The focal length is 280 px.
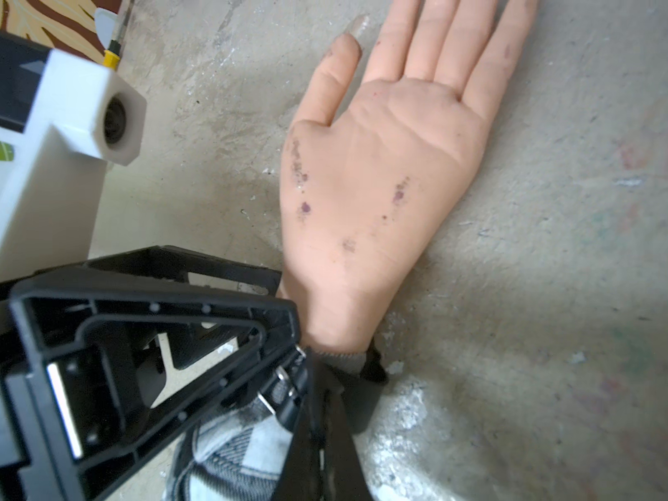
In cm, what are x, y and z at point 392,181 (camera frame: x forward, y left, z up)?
(11.4, -2.3, 2.6)

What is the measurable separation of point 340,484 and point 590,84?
0.157 metres

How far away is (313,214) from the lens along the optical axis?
118 millimetres

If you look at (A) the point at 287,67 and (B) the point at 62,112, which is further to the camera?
(A) the point at 287,67

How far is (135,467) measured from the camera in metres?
0.085

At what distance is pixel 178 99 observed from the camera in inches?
11.30

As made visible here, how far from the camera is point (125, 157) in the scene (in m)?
0.119

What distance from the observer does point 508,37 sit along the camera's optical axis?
4.64 inches

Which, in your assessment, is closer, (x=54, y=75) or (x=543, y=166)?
(x=54, y=75)

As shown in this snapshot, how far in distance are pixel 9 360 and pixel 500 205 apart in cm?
17.9

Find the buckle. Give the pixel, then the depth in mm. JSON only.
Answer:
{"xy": [280, 392], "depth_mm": 104}

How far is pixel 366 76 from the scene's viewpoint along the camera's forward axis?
13.5 cm

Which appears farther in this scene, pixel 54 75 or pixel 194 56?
pixel 194 56

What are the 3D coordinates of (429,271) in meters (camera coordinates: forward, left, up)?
(0.133, -0.044, -0.009)

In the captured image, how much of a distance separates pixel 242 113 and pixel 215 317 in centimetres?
18.6

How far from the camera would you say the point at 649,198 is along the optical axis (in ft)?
0.338

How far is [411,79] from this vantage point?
127 millimetres

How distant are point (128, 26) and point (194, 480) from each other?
0.567 metres
